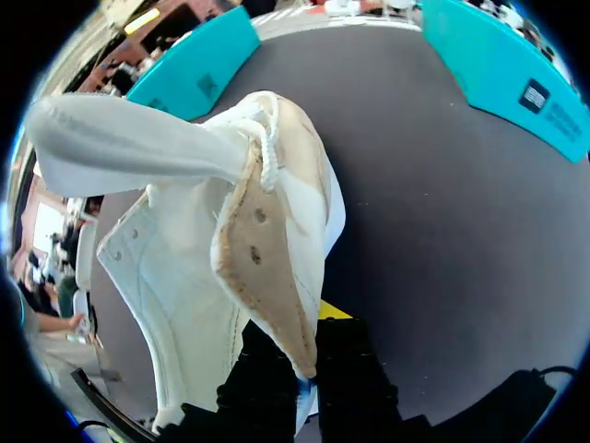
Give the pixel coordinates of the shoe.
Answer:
(185,268)

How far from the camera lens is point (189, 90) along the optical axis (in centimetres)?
21.6

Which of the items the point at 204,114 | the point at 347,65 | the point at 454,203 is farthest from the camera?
the point at 204,114

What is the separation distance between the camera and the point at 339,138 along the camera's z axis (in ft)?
0.607

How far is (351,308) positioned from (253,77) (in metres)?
0.391

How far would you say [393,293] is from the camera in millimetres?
138

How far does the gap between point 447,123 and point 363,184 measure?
139 millimetres

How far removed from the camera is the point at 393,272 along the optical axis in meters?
0.142

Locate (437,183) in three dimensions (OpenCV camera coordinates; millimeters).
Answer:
(120, -41, 148)

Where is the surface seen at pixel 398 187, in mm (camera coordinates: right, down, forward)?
(81, -35, 157)

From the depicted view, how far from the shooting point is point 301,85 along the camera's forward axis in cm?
22.6

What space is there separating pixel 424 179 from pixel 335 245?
0.341 feet

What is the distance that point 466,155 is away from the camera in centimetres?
14.4

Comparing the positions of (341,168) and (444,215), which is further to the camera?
(341,168)

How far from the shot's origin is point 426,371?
10.8 cm

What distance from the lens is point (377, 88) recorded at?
0.193 meters

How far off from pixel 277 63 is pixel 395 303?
0.411 metres

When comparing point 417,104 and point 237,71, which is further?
point 237,71
